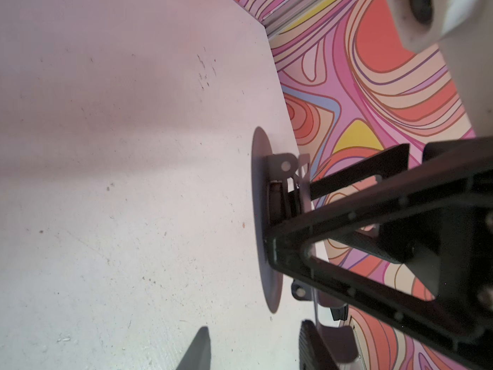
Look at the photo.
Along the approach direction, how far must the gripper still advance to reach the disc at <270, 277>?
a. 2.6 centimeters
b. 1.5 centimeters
b. 1.5 centimeters
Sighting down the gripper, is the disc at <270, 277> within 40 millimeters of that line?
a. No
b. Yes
b. Yes
